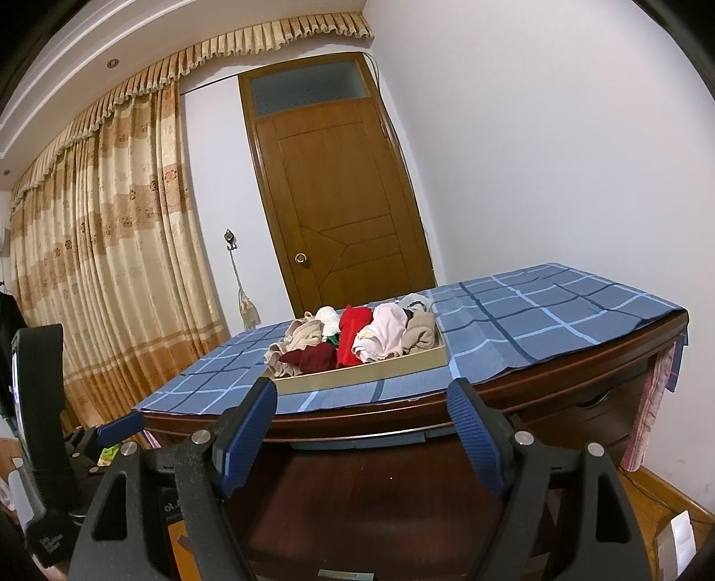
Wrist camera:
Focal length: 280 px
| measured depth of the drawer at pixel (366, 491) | 359 millimeters |
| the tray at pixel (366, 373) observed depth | 395 millimeters |
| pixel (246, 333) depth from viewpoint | 954 millimeters |
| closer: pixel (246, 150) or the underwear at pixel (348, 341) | The underwear at pixel (348, 341) |
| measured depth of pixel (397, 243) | 1663 millimeters |
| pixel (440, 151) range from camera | 1247 millimeters |
